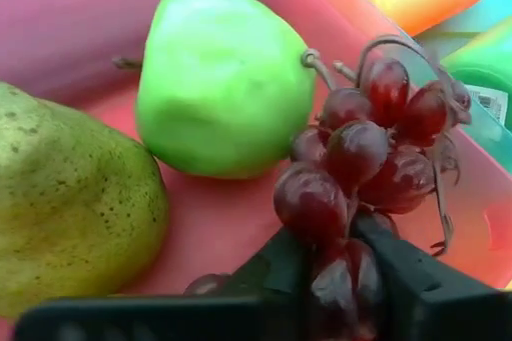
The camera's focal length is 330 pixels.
Someone directly behind the camera, looking where it looks, wants to face the red bin @ (496, 219). Should they turn right or left?
Answer:
right
To check whether a tray fits between them, you run a ruler from the green apple @ (225, 79) toward the pear @ (60, 199). Which way in the picture does it point, left or right?
Answer:
left
Turn this picture upside down. Is the green apple @ (225, 79) then on the right or left of the pear @ (60, 199)?
Answer:
left
